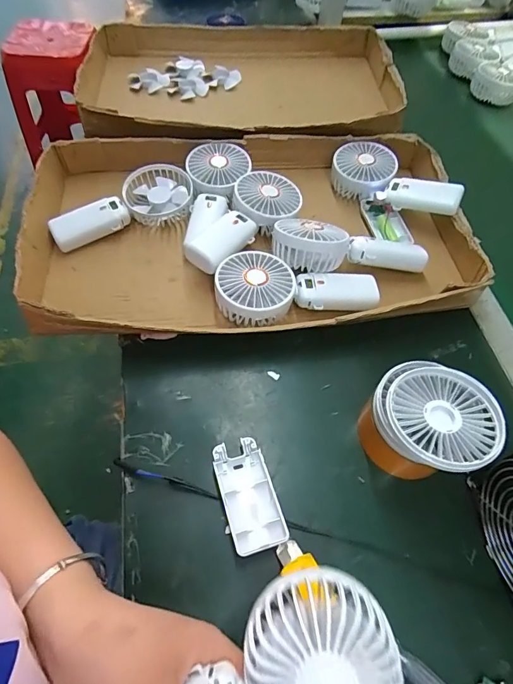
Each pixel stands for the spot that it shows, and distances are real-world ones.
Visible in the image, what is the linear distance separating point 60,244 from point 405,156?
1.589 ft

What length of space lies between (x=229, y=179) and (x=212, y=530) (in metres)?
0.423

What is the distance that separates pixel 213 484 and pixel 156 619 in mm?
128

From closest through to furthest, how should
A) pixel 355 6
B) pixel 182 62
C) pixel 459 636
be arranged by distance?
pixel 459 636 → pixel 182 62 → pixel 355 6

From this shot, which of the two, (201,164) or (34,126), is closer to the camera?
(201,164)

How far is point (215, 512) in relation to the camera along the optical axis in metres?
0.358

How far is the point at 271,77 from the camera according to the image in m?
0.807

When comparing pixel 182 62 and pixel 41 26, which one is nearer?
pixel 182 62

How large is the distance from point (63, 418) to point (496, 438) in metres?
1.157

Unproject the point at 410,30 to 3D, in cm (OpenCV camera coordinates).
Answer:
(33.1, -66.7, 87.6)

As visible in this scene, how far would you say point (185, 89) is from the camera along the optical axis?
2.355ft

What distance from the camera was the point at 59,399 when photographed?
1.218 meters

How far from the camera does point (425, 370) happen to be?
0.348 meters

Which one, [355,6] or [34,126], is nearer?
[355,6]

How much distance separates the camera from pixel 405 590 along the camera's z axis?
13.10 inches

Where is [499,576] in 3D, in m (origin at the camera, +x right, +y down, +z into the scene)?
(0.200, 0.193, 0.336)

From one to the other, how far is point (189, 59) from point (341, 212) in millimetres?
455

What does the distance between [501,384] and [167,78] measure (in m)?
0.723

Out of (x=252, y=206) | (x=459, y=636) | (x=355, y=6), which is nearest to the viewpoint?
(x=459, y=636)

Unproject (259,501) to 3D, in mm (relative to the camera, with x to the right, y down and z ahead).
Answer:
(3, 141, 360)

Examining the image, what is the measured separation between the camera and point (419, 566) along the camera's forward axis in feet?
1.126

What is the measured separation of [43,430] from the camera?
3.839ft

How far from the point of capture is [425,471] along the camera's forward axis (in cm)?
38.5
